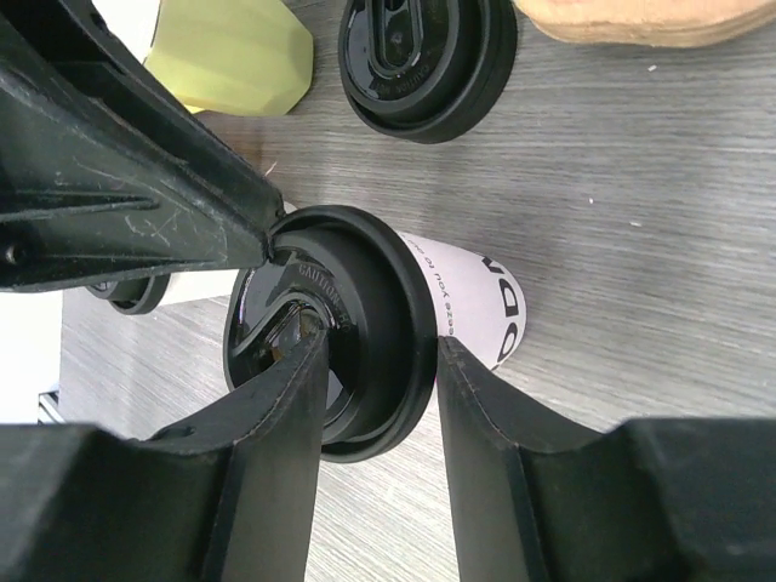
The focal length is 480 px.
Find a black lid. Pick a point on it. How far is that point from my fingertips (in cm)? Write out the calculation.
Where the fingertips would meet: pixel (380, 347), depth: about 14.9 cm
Black lid: pixel (424, 66), depth: about 21.7 cm
Ahead = object depth - fingertip depth = 21.7 - 14.9 = 6.8 cm
Right of the fingertips: about 1.9 cm
Down from the fingertips: about -12.1 cm
Distance = sqrt(ahead^2 + right^2 + down^2) = sqrt(6.8^2 + 1.9^2 + (-12.1)^2) = 14.0 cm
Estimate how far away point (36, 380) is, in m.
0.717
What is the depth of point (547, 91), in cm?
22.4
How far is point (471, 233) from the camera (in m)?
0.252
